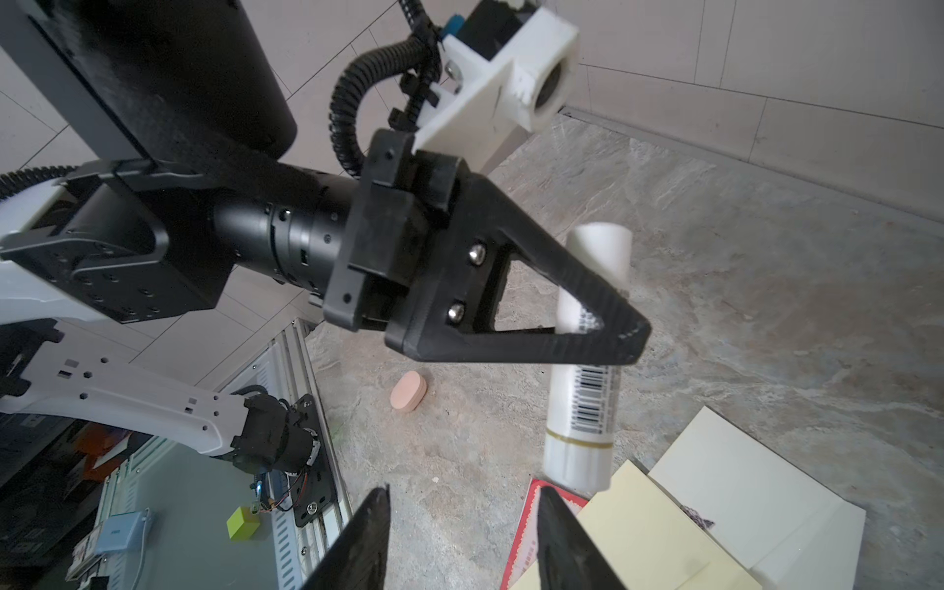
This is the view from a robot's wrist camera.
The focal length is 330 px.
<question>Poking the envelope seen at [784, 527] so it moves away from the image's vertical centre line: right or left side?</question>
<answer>Left</answer>
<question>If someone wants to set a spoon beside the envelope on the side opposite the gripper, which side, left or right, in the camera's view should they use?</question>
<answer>Right</answer>
